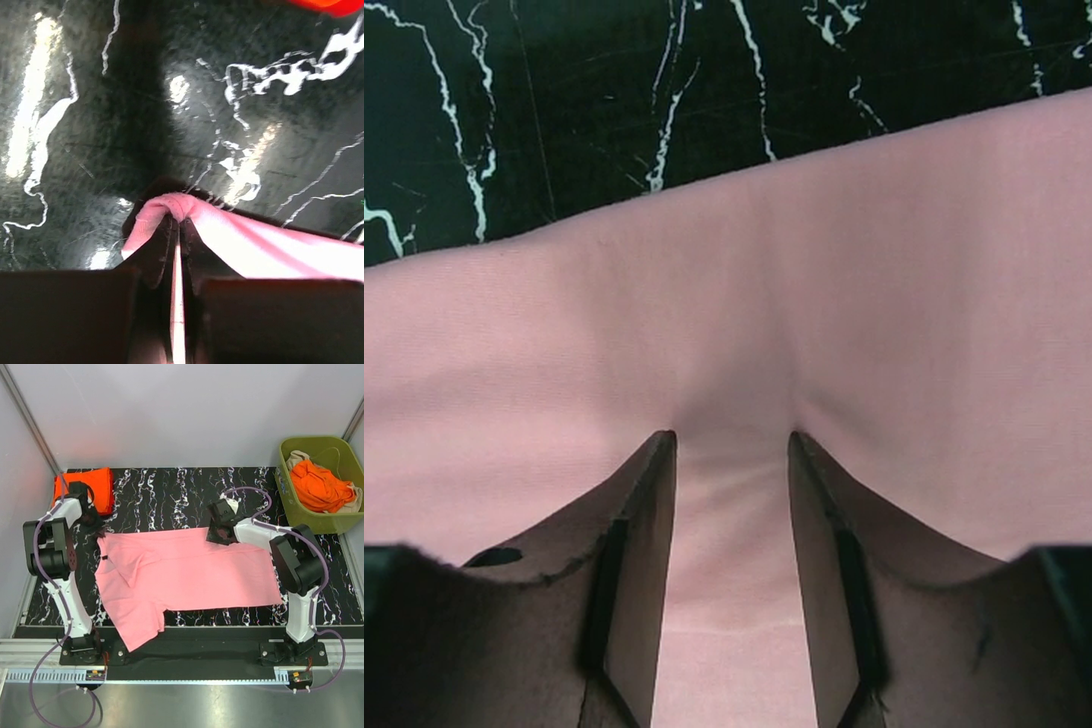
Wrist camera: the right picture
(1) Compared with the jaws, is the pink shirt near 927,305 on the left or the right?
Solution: right
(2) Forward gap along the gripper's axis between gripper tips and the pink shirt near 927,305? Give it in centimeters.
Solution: 1.7
